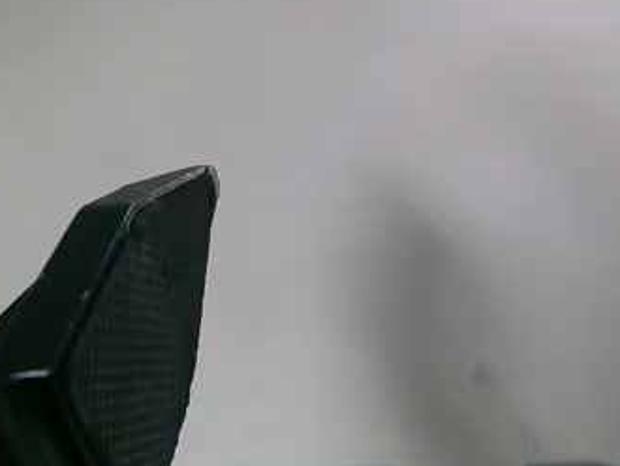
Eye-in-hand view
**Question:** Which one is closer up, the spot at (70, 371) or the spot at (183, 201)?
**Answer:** the spot at (70, 371)

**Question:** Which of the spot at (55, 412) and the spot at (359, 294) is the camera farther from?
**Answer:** the spot at (359, 294)

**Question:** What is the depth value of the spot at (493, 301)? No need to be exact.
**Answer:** 15 cm

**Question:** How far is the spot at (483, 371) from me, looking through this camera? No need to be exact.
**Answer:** 15 cm

